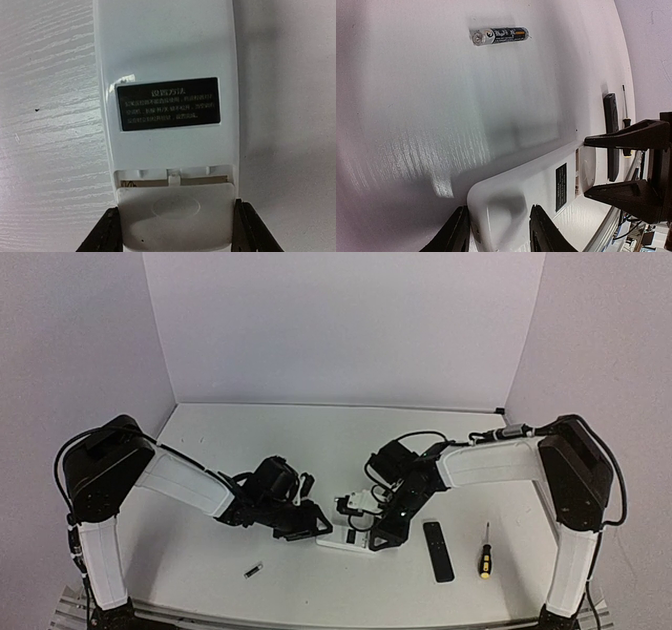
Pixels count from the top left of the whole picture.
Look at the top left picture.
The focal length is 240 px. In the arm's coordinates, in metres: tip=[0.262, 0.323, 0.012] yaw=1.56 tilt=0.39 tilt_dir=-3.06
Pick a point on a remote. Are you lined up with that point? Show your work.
Remote: pixel (168, 35)
Where the gripper would land: (174, 220)
Offset right in the picture ~ -0.001 m
Offset up in the picture ~ 0.075 m
Picture right, in the arm's axes = (cos(yaw), sin(yaw)) = (cos(1.56), sin(1.56)) = (0.011, 1.000)
Picture up, in the arm's axes = (-sin(yaw), cos(yaw)) = (-1.000, 0.011)
Move = offset right * picture right + offset up * picture up = -0.001 * (0.011, 1.000) + 0.075 * (-1.000, 0.011) = (-0.075, 0.000) m
New position = tip + move = (0.262, 0.323) + (-0.075, 0.000) = (0.187, 0.323) m
Distance to move = sqrt((-0.075)**2 + 0.000**2) = 0.075 m
Lined up (within 0.02 m)? 0.075 >= 0.02, so no
